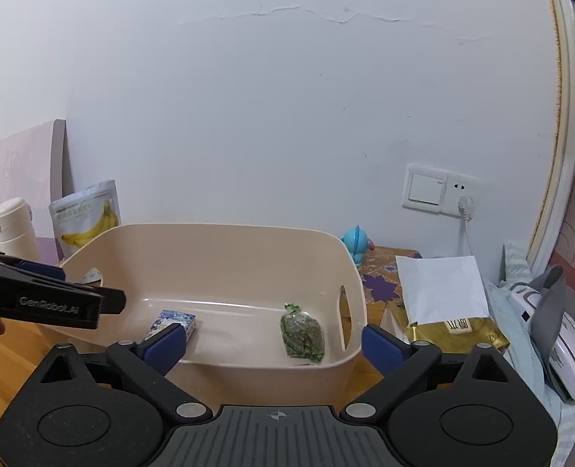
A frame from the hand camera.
Of the beige plastic bin seen at (219, 236) and the white envelope seen at (442, 290), the more remote from the camera is the beige plastic bin.
The distance from the camera to the point at (410, 373) is 70 mm.
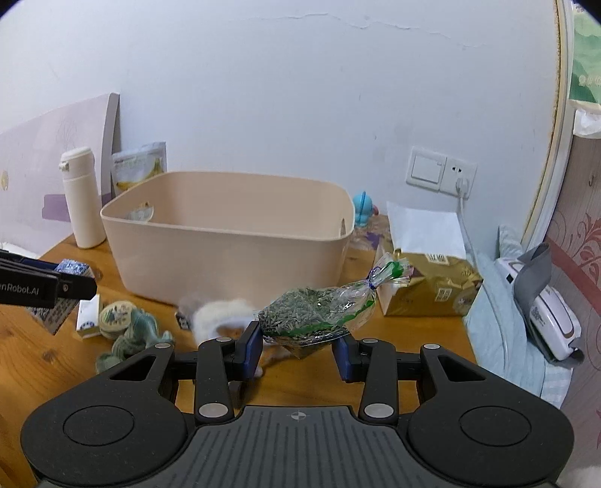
Of the round tin seen at (115, 317) and the gold box seen at (432, 285), the more remote from the camera is the gold box.
The distance from the camera to the point at (417, 224) is 375 mm.
